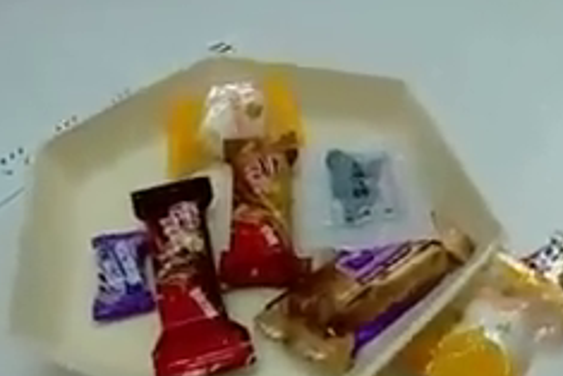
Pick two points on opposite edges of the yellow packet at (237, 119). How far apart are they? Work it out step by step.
True size ≈ 7.0 cm
Endpoints: (169, 138), (296, 104)
Size in the image = √((296 − 169)² + (138 − 104)²) = 131 px
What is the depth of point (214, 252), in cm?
21.4
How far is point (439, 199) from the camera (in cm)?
22.6
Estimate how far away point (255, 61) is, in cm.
27.2
